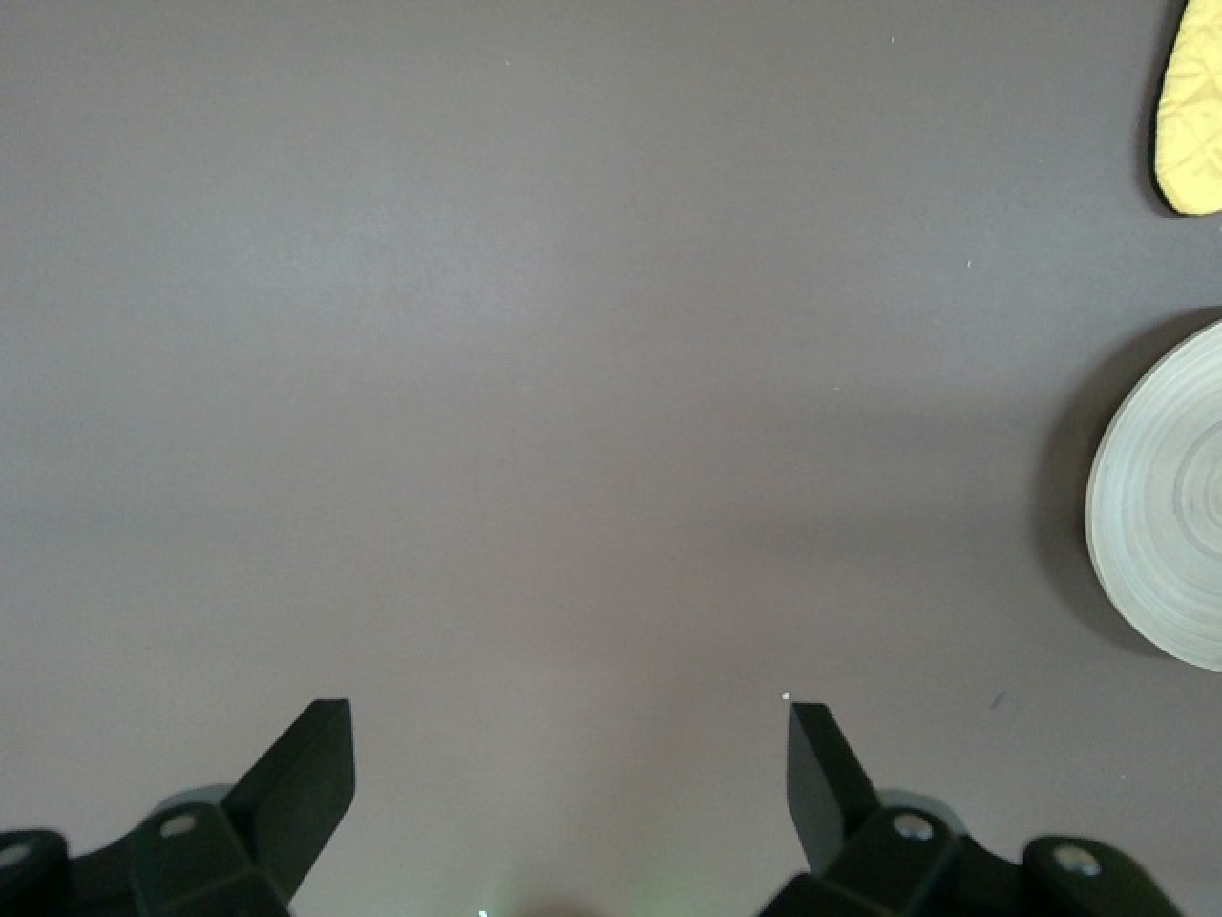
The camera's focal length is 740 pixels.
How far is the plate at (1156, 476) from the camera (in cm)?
61.6
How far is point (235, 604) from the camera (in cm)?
65.5
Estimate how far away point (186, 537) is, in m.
0.645
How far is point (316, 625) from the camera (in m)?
0.656
